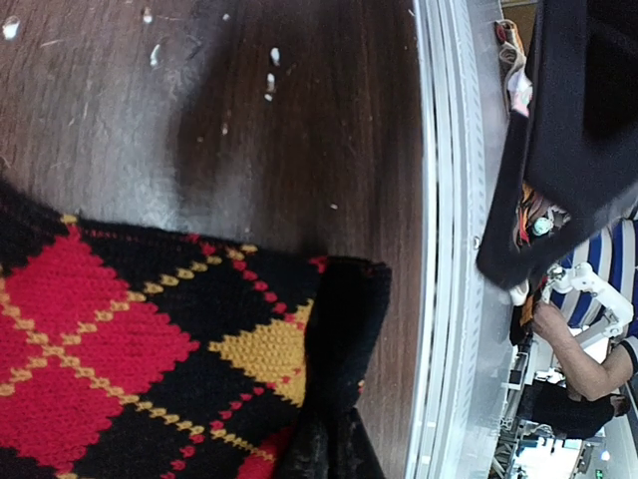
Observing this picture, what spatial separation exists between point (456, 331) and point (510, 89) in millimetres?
361

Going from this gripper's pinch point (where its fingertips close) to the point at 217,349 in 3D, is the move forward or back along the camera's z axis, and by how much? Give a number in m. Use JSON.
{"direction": "back", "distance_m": 0.028}

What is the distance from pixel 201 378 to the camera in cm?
6.2

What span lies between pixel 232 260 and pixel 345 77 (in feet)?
0.26

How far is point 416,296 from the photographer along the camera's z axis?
0.522 feet

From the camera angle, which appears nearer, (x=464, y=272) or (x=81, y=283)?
(x=81, y=283)

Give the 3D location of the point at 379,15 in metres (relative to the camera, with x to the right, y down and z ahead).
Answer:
(0.023, -0.106, 0.125)

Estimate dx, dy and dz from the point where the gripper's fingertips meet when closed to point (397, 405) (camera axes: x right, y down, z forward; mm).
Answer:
(33, 24, 59)

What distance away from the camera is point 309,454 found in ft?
0.22

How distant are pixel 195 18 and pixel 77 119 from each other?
0.120 feet

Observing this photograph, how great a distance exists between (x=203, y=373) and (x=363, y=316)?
0.150 feet

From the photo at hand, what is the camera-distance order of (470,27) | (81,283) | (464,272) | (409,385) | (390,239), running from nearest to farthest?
1. (81,283)
2. (390,239)
3. (409,385)
4. (464,272)
5. (470,27)

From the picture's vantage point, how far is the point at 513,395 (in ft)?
2.02

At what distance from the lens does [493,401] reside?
0.42 m

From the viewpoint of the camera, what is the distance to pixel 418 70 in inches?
6.26

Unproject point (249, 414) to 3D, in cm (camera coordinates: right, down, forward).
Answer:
(-1.8, 3.9, 7.1)

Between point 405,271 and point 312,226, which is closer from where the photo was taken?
point 312,226

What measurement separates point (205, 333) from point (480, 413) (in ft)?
1.26

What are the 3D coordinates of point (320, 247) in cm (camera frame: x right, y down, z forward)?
(-0.2, 0.0, 10.0)

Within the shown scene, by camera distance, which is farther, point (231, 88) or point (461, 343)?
point (461, 343)

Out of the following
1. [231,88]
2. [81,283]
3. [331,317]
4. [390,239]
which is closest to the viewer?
[81,283]

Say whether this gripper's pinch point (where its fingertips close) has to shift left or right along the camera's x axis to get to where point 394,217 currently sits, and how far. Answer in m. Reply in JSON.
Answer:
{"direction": "right", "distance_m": 0.027}

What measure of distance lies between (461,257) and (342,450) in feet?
0.56

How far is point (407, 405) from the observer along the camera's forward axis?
0.16 metres

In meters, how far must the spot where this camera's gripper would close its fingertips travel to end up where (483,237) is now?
0.08

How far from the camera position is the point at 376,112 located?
4.88 inches

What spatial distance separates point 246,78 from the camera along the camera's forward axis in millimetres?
74
